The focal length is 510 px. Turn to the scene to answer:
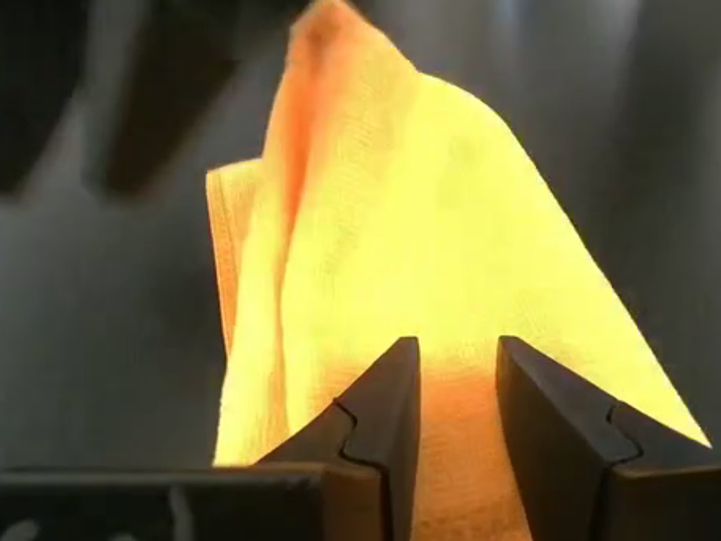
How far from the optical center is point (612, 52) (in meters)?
0.231

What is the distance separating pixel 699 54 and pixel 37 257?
0.954 feet

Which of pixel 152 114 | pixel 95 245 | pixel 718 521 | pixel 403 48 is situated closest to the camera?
pixel 718 521

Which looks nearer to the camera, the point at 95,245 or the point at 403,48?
the point at 95,245

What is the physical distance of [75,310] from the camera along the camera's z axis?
6.86 inches

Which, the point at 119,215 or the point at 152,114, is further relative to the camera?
the point at 119,215

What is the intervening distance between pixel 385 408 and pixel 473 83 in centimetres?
19.3

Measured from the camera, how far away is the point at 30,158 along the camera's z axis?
0.111 metres

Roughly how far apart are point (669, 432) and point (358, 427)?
0.131 feet

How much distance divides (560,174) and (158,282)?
14.8cm

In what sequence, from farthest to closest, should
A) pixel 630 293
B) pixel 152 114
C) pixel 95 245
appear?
pixel 95 245 > pixel 630 293 > pixel 152 114

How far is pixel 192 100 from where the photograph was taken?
0.339 ft

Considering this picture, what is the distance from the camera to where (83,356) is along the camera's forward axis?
0.534 feet

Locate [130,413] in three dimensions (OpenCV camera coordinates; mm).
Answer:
(-64, 40, 149)

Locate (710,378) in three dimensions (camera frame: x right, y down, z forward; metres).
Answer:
(0.098, 0.030, 0.132)

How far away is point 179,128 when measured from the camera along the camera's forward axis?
0.103 meters

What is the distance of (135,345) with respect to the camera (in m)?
0.163

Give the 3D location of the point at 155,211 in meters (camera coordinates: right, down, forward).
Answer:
(-0.075, -0.022, 0.199)

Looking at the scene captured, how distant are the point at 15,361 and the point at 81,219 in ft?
0.192

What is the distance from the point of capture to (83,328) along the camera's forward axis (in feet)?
0.555

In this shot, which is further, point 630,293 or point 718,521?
point 630,293

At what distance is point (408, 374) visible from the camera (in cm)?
8.6

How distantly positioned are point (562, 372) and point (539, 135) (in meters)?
0.144
